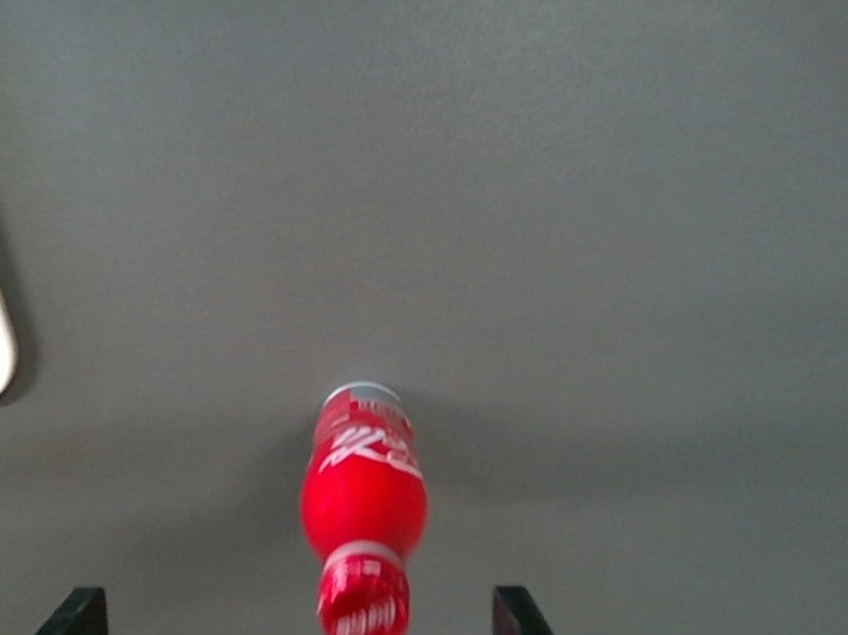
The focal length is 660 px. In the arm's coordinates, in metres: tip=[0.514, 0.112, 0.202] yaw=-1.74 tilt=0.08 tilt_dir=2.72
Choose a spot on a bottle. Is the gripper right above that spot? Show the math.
Bottle: at (362, 506)
Where the gripper would land: (317, 440)
Offset right in the image ≈ 0.017 m
Offset up in the image ≈ -0.007 m
Image right, in the arm's axes = (cos(yaw), sin(yaw)) = (cos(-1.74), sin(-1.74)) = (-0.168, -0.986)
Image up, in the arm's axes = (-sin(yaw), cos(yaw)) = (0.986, -0.168)
Move = offset right · image right + offset up · image up = 0.017 · (-0.168, -0.986) + (-0.007) · (0.986, -0.168) = (-0.010, -0.016) m
Goal = tip + move = (0.514, 0.112) + (-0.010, -0.016) = (0.504, 0.096) m
Distance to move = √((-0.010)² + (-0.016)²) = 0.019 m
Lined up (within 0.02 m)? 0.019 < 0.02, so yes
